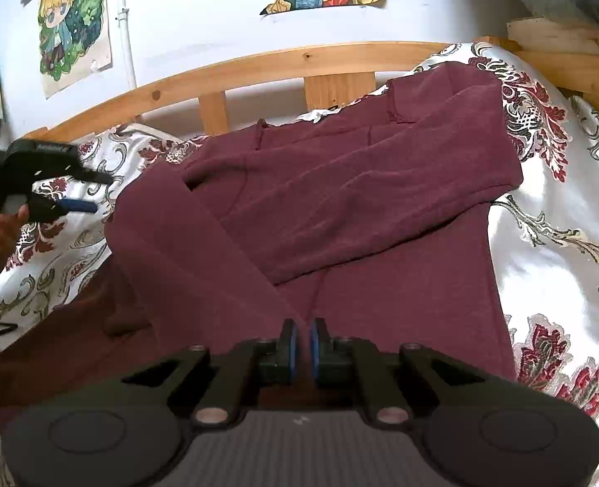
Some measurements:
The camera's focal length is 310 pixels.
Check whether the distance from the camera to the spot at (391, 476) is below 8 cm.
Answer: yes
Check whether the distance from the camera to the spot at (64, 277) is below 10 cm.
Answer: no
Check whether the distance from the camera to the spot at (319, 81) is below 20 cm.
Answer: no
Check whether the distance from the camera to the spot at (342, 61) is below 60 cm.
Answer: yes
Check whether the distance from the camera to the bedspread at (556, 230) is below 7 cm.
Answer: no
Check whether the distance from the camera to the spot at (544, 267) is below 29 cm.
Answer: yes
